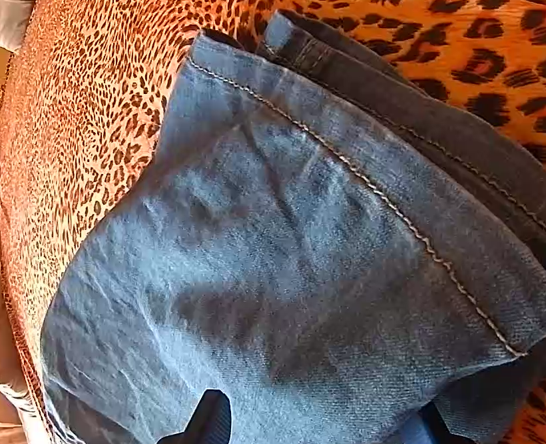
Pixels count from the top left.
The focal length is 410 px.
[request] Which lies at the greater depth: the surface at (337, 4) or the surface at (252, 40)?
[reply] The surface at (252, 40) is farther.
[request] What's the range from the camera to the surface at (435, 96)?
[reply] 13.0 cm, roughly.
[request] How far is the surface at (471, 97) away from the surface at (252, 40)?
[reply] Estimated: 12.7 cm.
